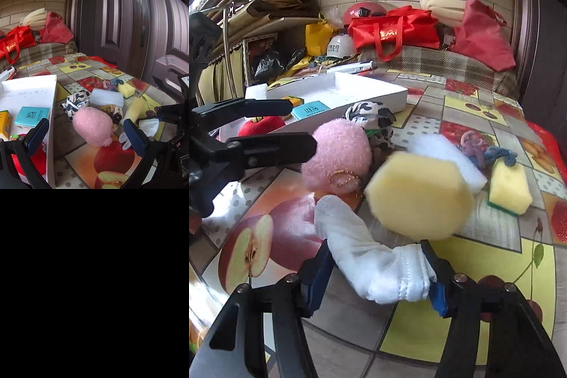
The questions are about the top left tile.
Give the depth of the brown door at (116,29) relative to the camera. Give it in inches. A rough figure will do.
24
please estimate depth for the spot at pixel (154,58)
Give it in inches. A rough figure will do.
20
Please verify whether the lens is less than 10 inches from the pink plush at (93,125).
Yes
Guess how far the yellow sponge block at (134,111) is from the lens. Give it in inches. A rough figure will do.
7
Does the camera see the black-and-white cloth at (75,103) from a shorter distance than the white foam block at (107,97)?
Yes
